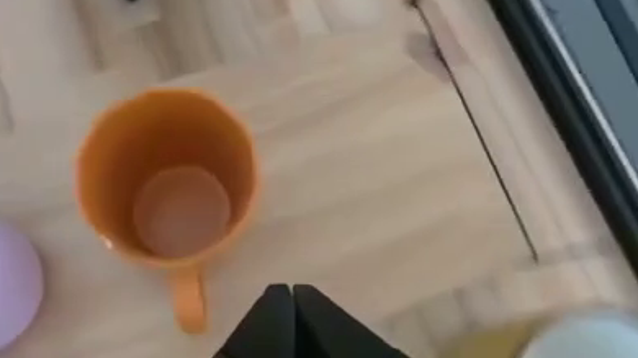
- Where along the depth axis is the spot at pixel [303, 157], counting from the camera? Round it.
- Its depth is about 36 cm.
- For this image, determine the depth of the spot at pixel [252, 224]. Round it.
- It's about 34 cm away.
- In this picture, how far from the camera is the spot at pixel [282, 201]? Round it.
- Roughly 35 cm.
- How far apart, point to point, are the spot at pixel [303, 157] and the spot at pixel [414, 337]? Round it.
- Estimated: 15 cm.
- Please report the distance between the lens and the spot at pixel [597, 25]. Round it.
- Somewhere near 150 cm.
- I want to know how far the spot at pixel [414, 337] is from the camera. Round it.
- Somewhere near 38 cm.
